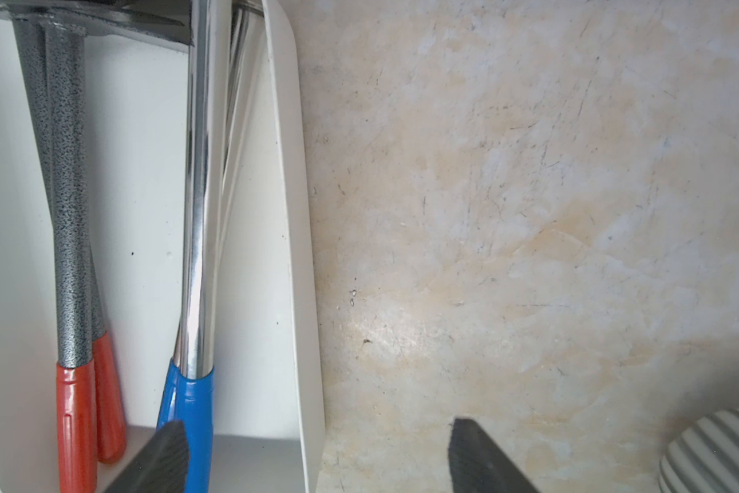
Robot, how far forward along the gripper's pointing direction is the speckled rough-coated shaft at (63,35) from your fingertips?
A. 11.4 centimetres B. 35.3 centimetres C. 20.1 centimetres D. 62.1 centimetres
C. 20.1 centimetres
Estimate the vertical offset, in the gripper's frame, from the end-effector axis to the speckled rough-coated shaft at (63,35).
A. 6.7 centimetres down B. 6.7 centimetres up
B. 6.7 centimetres up
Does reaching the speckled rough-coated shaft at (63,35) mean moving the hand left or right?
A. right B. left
B. left
